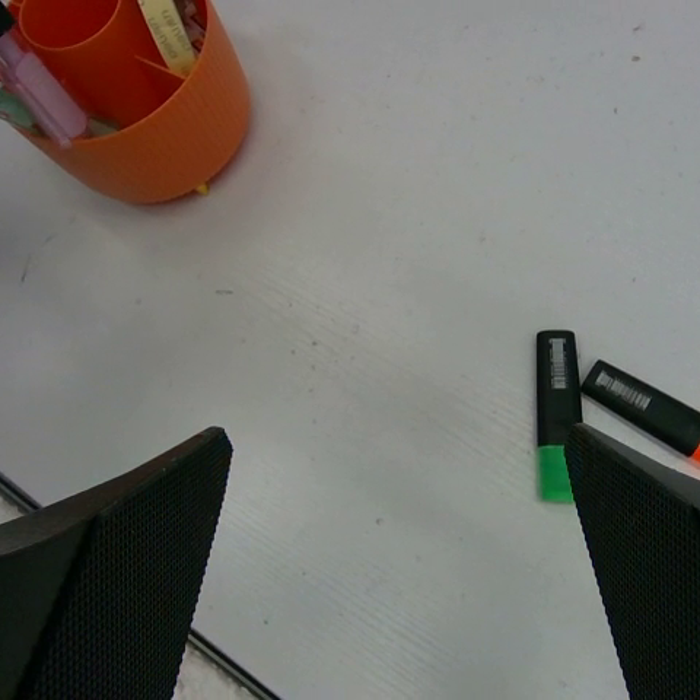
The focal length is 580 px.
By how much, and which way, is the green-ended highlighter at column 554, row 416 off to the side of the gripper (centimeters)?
About 9.2 cm to the right, I think.
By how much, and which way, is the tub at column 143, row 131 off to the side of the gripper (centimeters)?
About 15.3 cm to the left, I think.
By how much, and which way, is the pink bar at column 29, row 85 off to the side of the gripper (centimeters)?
About 20.7 cm to the left, I think.
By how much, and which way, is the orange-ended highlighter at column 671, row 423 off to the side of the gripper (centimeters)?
About 15.8 cm to the right, I think.
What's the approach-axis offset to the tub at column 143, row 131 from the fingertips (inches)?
About 9.3 in along the axis.
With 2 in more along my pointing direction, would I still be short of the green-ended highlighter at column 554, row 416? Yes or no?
yes
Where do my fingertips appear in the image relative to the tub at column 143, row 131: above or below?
The fingertips appear below the tub at column 143, row 131 in the image.
